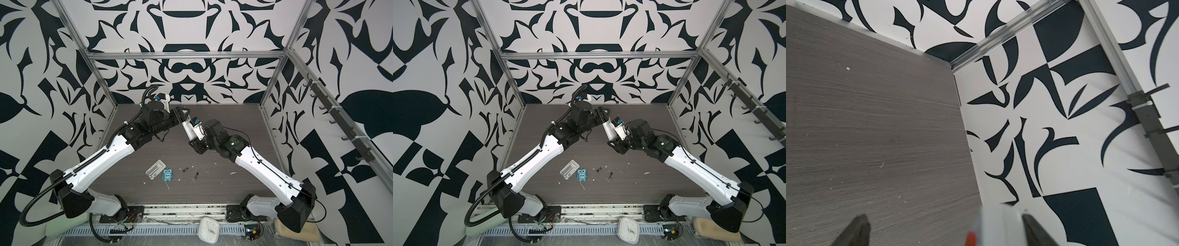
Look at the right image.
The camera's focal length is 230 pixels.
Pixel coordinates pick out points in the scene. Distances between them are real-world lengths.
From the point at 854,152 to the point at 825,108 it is 97 mm.
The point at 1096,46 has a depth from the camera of 643 mm.
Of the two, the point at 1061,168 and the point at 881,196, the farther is the point at 1061,168.
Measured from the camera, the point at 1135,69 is 602 mm away.
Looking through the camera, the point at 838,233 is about 361 mm away.
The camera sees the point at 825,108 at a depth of 393 mm.
